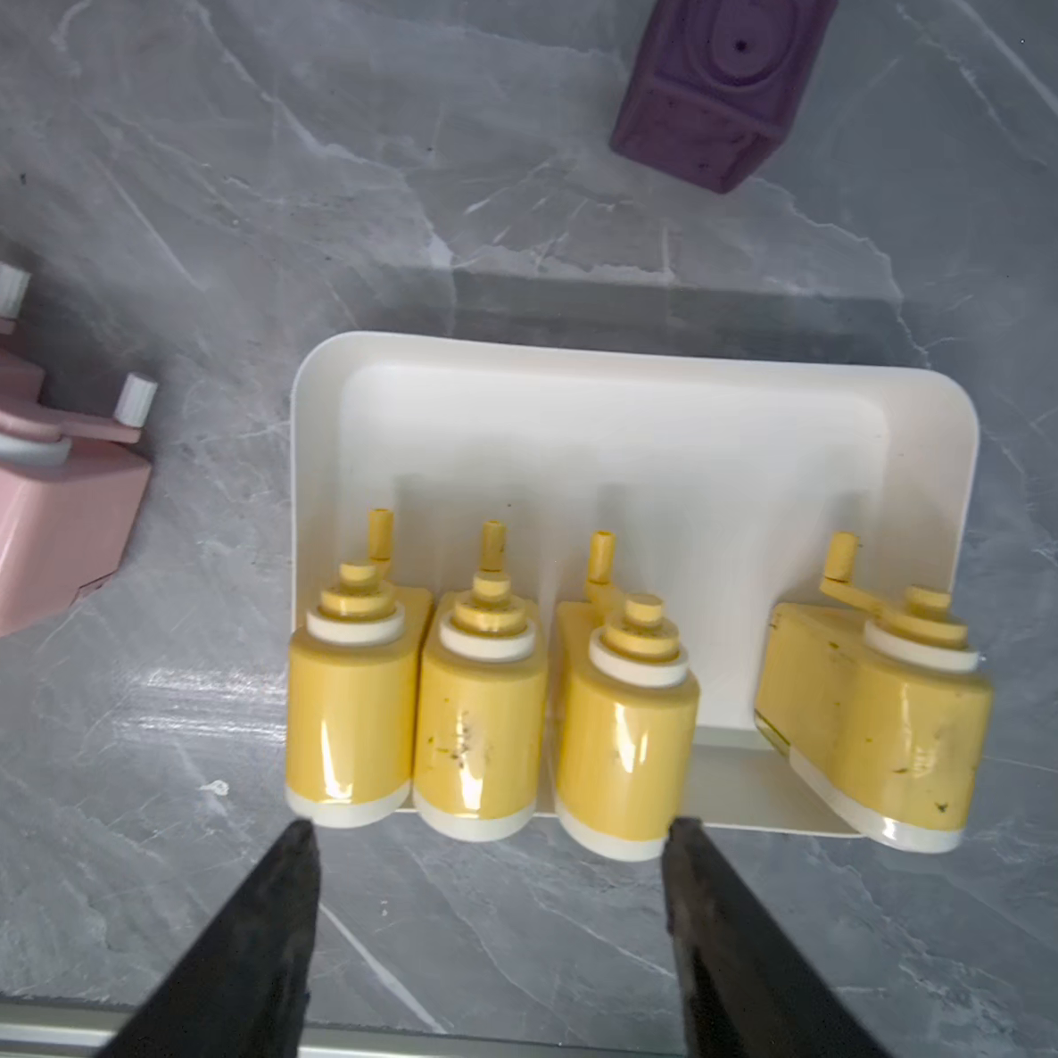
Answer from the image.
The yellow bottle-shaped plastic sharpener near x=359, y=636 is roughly 0.043m across.
